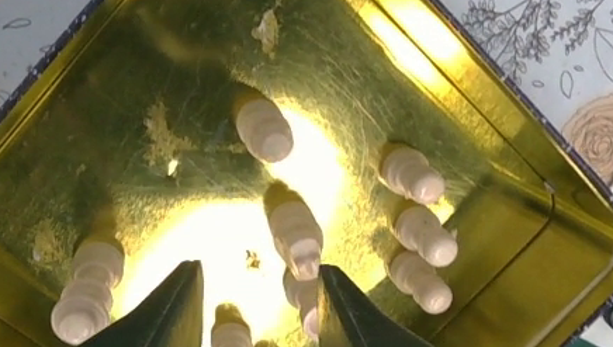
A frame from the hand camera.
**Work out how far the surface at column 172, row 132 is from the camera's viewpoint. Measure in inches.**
8.0

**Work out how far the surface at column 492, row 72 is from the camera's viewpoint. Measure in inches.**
6.8

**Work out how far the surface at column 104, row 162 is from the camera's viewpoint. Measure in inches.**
7.9

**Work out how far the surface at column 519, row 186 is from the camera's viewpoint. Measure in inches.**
9.1

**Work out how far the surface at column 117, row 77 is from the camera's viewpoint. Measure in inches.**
7.6

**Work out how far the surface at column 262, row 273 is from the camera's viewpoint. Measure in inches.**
8.8

